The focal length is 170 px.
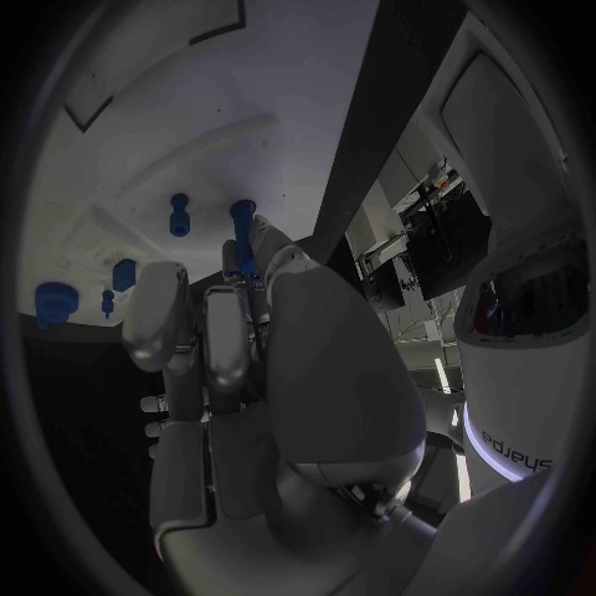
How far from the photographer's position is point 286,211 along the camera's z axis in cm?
16.3

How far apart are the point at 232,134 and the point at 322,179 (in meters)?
0.09

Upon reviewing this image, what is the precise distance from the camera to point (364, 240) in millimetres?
1360

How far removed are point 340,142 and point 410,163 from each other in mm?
942

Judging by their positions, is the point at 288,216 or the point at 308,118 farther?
the point at 288,216

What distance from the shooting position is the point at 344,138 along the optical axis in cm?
10.4

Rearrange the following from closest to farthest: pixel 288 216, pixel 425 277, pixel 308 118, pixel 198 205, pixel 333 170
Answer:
pixel 308 118
pixel 198 205
pixel 333 170
pixel 288 216
pixel 425 277

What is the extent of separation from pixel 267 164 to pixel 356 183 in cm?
11.5

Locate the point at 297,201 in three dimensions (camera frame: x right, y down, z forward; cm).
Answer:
(0.4, -7.6, 15.7)

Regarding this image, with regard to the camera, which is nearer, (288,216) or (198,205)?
(198,205)

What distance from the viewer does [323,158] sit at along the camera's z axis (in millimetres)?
117

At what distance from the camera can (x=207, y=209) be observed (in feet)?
0.36

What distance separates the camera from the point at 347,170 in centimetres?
14.2

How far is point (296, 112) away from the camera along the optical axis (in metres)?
0.07

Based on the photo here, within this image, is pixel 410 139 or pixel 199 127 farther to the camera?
pixel 410 139

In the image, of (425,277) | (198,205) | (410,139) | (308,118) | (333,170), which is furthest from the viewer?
(425,277)

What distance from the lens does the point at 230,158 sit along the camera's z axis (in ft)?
0.27

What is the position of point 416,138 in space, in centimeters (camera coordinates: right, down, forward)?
(63.7, -65.6, 57.5)

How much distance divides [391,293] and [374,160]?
1.46 metres

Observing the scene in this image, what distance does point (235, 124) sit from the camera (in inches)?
2.65

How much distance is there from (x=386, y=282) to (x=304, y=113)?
5.099 ft

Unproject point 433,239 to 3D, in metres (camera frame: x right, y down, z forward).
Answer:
(0.883, -0.290, 0.809)

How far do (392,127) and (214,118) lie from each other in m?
0.14
